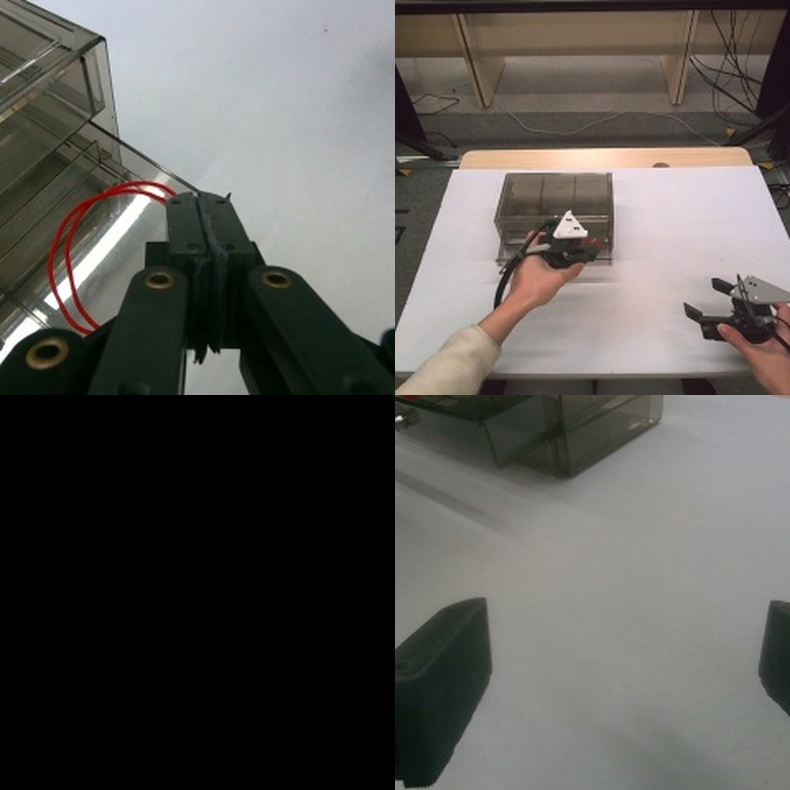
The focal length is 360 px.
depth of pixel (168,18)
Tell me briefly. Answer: 0.332 metres or so.
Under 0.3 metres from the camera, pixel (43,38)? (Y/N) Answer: Y
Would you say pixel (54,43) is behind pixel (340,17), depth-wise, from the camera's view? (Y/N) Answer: N
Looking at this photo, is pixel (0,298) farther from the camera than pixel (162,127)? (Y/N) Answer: N
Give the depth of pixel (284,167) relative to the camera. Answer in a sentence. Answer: It's about 0.242 metres away.
